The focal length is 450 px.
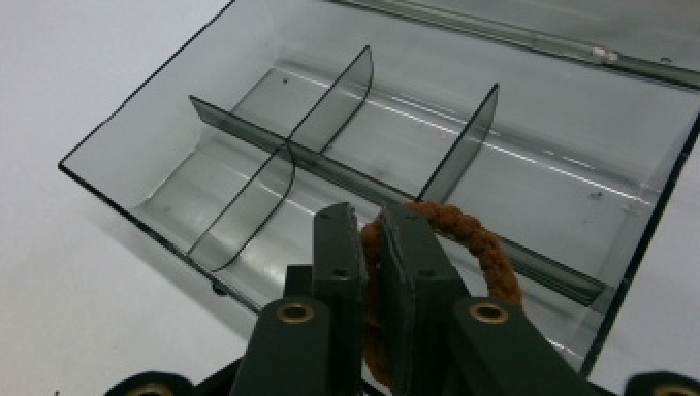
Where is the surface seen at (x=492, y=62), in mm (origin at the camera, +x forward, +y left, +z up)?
(171, -53, 50)

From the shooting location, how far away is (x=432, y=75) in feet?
0.63

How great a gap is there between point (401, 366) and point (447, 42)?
0.14m

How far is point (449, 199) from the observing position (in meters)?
0.18

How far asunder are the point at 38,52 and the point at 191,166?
0.599 feet

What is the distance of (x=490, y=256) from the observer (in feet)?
0.32

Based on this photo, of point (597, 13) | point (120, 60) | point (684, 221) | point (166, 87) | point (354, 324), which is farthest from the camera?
point (120, 60)

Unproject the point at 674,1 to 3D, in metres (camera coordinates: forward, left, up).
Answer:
(0.206, -0.142, 0.086)

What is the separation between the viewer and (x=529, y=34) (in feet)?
0.52

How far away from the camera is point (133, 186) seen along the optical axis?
0.20 metres

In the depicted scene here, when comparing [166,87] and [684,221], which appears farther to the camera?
[166,87]

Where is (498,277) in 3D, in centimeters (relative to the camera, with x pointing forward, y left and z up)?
(9.5, -3.1, -1.7)

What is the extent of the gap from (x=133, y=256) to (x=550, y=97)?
179mm

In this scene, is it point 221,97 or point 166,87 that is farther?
point 221,97

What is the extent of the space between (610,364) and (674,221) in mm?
57

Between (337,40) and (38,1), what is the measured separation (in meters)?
0.28

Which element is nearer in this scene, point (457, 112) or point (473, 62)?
point (473, 62)

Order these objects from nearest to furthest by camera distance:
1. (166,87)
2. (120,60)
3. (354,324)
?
(354,324) → (166,87) → (120,60)

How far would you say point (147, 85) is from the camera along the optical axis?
182 millimetres

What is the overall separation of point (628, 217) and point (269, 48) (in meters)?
0.18

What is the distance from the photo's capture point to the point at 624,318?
0.472 feet

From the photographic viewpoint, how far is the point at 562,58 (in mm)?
154

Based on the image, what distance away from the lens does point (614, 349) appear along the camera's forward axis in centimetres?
14.0
